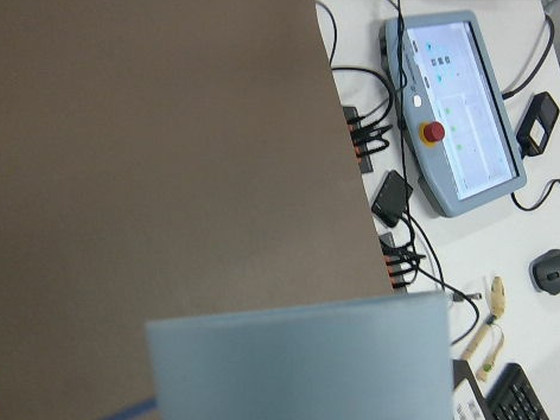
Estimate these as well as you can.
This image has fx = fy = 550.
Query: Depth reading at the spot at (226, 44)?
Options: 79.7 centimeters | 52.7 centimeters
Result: 52.7 centimeters
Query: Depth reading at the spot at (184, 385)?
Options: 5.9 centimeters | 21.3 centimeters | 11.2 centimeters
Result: 11.2 centimeters
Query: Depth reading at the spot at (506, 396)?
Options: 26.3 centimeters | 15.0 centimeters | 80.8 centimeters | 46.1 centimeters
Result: 80.8 centimeters
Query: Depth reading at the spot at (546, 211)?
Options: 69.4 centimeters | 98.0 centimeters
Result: 98.0 centimeters
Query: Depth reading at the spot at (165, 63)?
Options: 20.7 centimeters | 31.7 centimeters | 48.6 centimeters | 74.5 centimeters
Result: 48.6 centimeters
